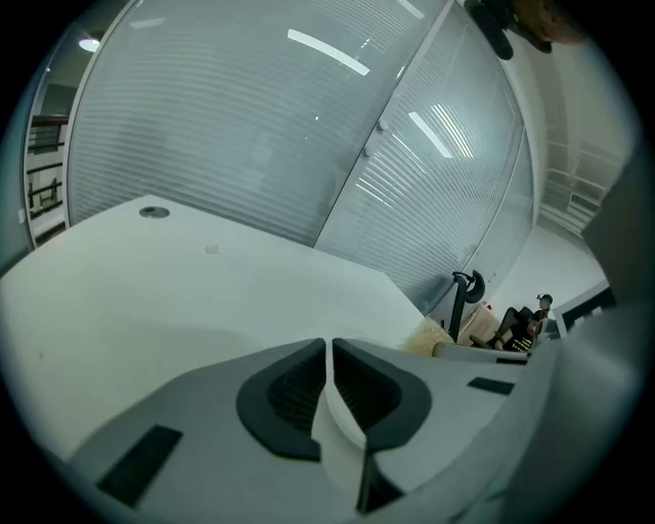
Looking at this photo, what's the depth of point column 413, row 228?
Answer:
Somewhere near 59.9 centimetres.
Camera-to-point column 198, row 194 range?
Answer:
Estimated at 33.6 centimetres.
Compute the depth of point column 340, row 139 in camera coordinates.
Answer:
It's 36.8 centimetres away.
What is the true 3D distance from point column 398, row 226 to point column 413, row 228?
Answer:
About 8.9 centimetres apart.
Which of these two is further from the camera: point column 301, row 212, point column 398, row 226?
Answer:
Point column 398, row 226 is farther.
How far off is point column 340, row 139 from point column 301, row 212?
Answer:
Around 24.1 centimetres, point to point.
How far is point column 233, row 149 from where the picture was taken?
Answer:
About 31.2 centimetres.
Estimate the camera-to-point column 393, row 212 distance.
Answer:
Looks like 53.5 centimetres.
